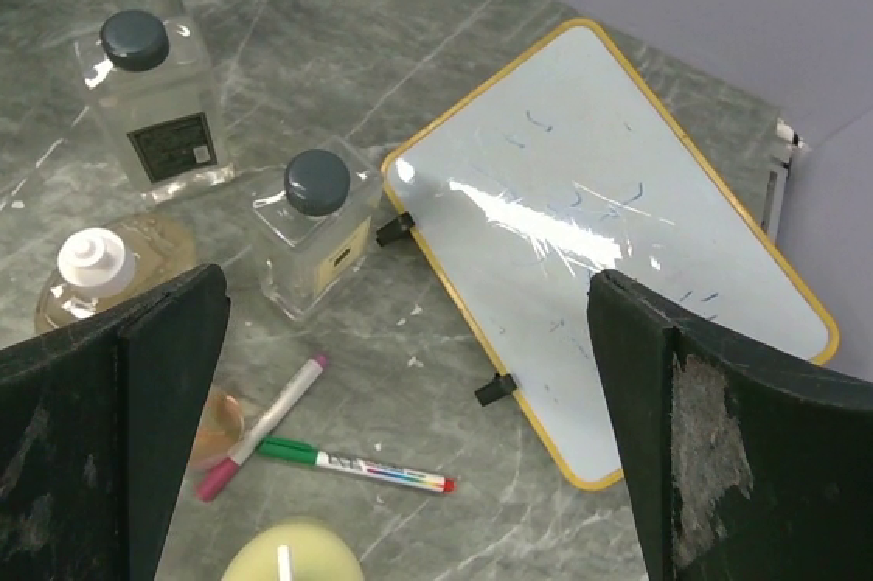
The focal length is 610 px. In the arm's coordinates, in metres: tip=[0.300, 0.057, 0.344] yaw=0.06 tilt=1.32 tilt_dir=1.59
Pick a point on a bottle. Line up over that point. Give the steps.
Bottle: pixel (148, 83)
Where the gripper would land: (344, 417)
Error right in the image ≈ -0.134 m
Error up in the image ≈ 0.166 m
Image right, in the arm's axes = (cos(yaw), sin(yaw)) = (cos(0.06), sin(0.06)) = (0.998, 0.060)
Image up, in the arm's axes = (-sin(yaw), cos(yaw)) = (-0.060, 0.998)
Move = error right × image right + error up × image up = -0.134 × (0.998, 0.060) + 0.166 × (-0.060, 0.998) = (-0.144, 0.158) m
Goal = tip + move = (0.300, 0.057) + (-0.144, 0.158) = (0.156, 0.215) m
Distance to move = √((-0.144)² + 0.158²) = 0.214 m
Lined up before moving (within 0.02 m)? 0.214 ≥ 0.02, so no
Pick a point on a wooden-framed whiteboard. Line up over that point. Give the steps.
Wooden-framed whiteboard: pixel (559, 176)
Where the gripper would land: (344, 417)
Error right in the image ≈ 0.146 m
Error up in the image ≈ 0.168 m
Image right, in the arm's axes = (cos(yaw), sin(yaw)) = (cos(0.06), sin(0.06)) = (0.998, 0.060)
Image up, in the arm's axes = (-sin(yaw), cos(yaw)) = (-0.060, 0.998)
Move = error right × image right + error up × image up = 0.146 × (0.998, 0.060) + 0.168 × (-0.060, 0.998) = (0.136, 0.176) m
Goal = tip + move = (0.300, 0.057) + (0.136, 0.176) = (0.436, 0.233) m
Distance to move = √(0.136² + 0.176²) = 0.222 m
Lined up before moving (within 0.02 m)? 0.222 ≥ 0.02, so no
